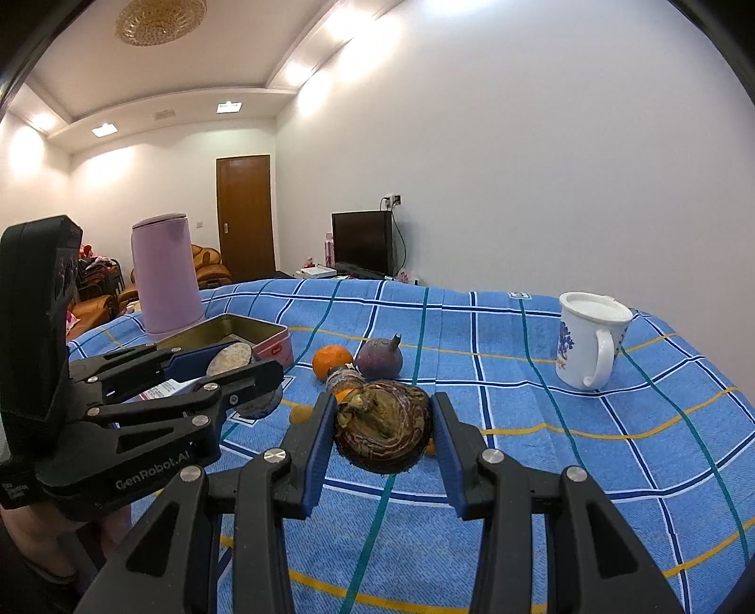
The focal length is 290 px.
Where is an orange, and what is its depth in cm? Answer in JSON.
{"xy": [329, 357], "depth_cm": 31.6}
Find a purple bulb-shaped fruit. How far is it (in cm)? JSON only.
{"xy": [378, 359], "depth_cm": 30.5}
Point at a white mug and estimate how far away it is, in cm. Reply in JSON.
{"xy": [593, 322], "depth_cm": 24.7}
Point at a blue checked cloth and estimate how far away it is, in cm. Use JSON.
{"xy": [365, 544], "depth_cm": 13.9}
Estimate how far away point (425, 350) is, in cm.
38.5
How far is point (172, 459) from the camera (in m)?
0.07
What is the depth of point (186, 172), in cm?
313.7
